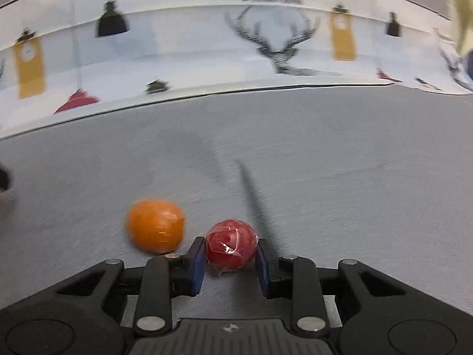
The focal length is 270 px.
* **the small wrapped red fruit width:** 1 inch
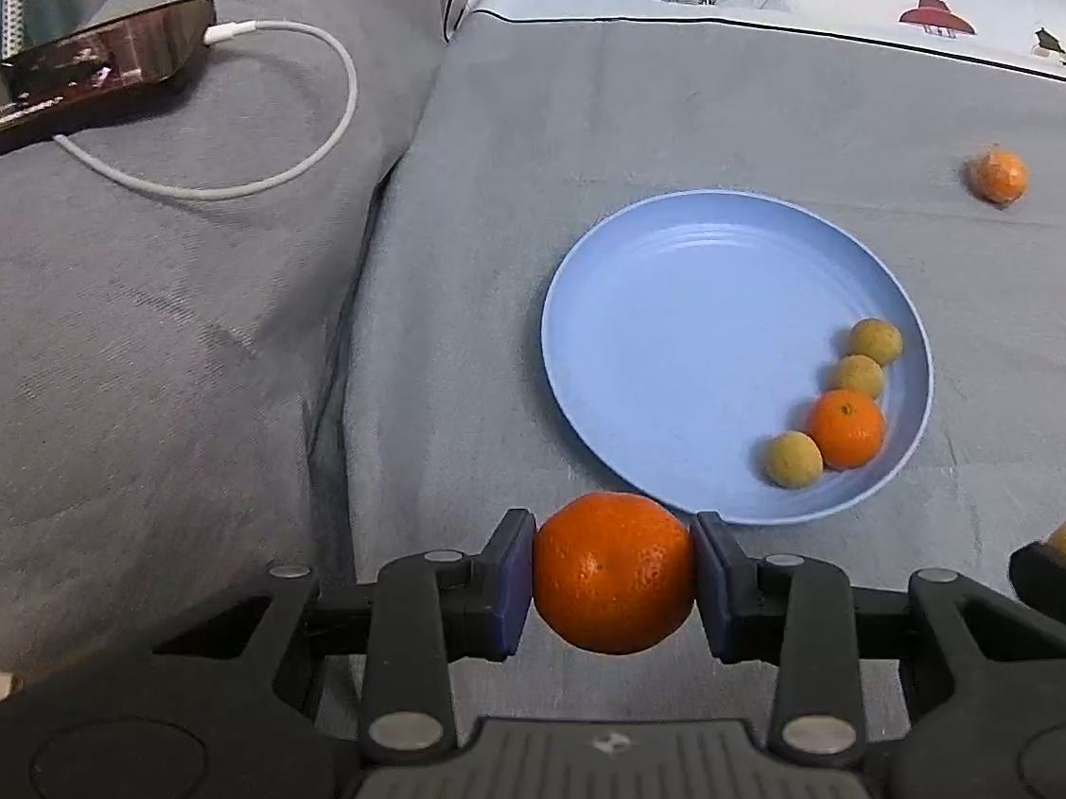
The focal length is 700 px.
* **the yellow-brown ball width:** 1 inch
